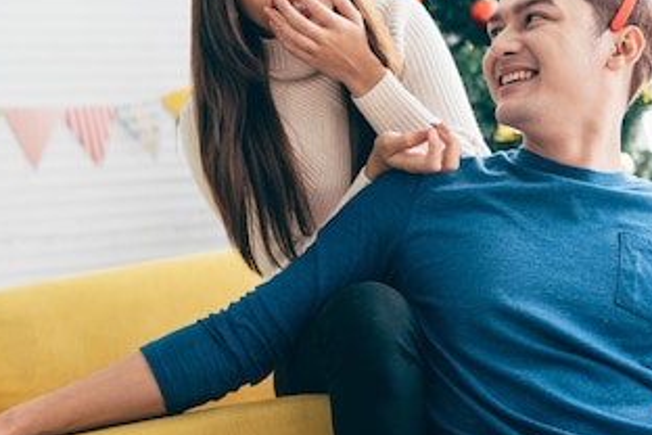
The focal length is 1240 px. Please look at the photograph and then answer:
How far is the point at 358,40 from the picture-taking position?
1875 mm

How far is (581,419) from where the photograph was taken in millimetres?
1295

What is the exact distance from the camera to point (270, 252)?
197 centimetres

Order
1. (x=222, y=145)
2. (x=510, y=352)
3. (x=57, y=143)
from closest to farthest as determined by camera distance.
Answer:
(x=510, y=352)
(x=222, y=145)
(x=57, y=143)

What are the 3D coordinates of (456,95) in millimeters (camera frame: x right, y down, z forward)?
(214, -201, 2033)

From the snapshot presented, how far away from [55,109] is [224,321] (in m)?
2.33

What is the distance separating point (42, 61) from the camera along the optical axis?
12.1ft

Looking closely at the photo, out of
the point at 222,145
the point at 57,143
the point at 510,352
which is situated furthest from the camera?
the point at 57,143

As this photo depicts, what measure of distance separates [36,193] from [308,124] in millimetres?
1806

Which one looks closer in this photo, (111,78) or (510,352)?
(510,352)

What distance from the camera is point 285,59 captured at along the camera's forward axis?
6.63 feet

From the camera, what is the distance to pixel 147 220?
148 inches

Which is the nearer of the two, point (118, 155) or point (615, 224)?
point (615, 224)

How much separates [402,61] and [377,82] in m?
0.19

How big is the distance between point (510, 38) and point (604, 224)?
0.28m

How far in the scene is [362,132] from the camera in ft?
6.43

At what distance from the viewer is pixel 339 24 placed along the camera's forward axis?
1.88 metres

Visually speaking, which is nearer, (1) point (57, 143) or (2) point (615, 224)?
(2) point (615, 224)

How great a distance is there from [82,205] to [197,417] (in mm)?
2174

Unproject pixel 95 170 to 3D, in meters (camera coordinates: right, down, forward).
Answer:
(-0.69, -0.14, 3.68)

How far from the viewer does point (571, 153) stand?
5.04ft

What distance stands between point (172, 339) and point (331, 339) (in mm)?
204

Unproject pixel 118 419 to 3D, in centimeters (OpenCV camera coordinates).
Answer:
(-25, 24, 150)
